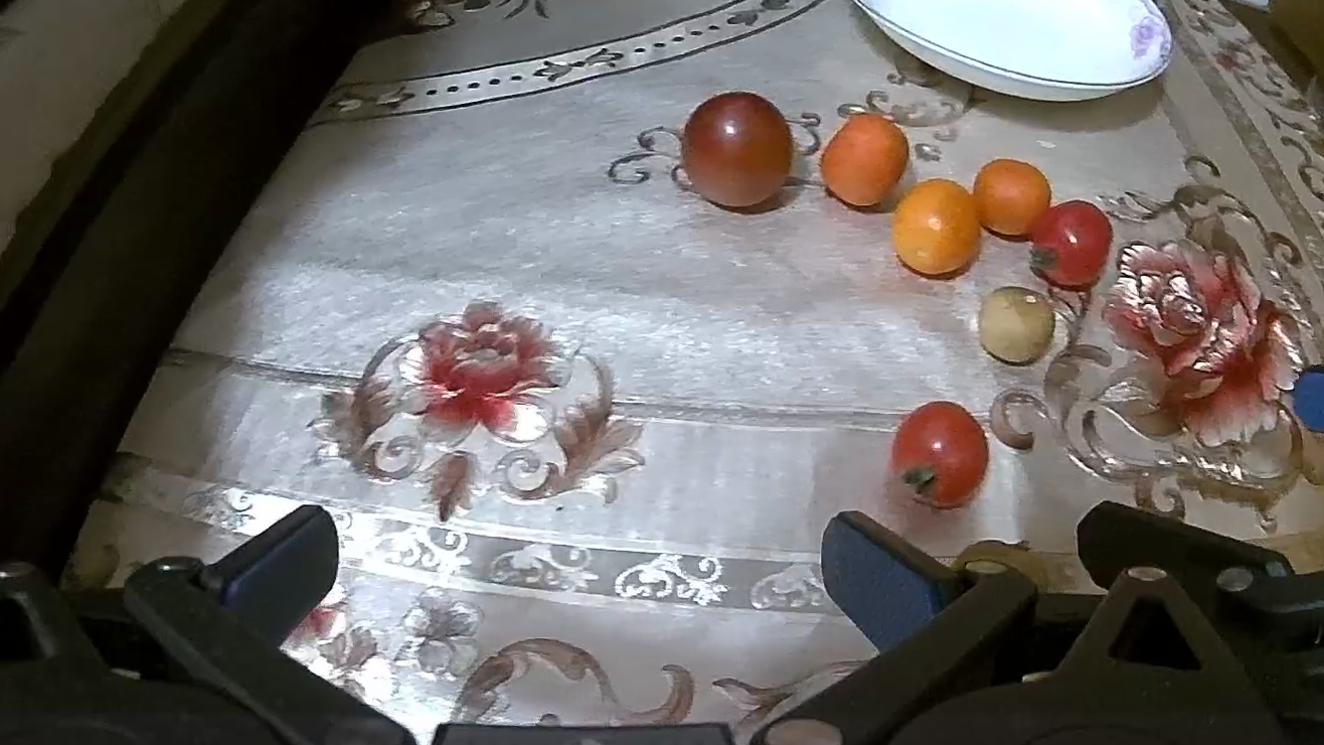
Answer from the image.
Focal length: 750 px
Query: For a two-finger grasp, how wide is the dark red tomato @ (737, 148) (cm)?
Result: roughly 4.0cm
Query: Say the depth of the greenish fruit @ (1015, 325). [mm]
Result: I'd estimate 201mm.
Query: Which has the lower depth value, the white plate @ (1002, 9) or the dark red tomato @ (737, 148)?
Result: The dark red tomato is closest.
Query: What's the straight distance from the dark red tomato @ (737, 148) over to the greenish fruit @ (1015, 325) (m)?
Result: Approximately 0.110m.
